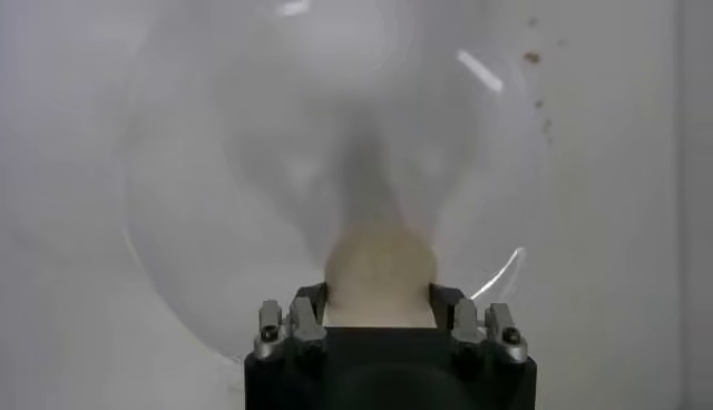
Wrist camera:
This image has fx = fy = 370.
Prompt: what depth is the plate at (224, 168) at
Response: 26.8 cm

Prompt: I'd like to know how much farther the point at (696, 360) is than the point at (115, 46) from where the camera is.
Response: 8.4 cm

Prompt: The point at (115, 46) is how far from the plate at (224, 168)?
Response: 11.6 cm

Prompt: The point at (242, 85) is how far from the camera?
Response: 26.4 cm

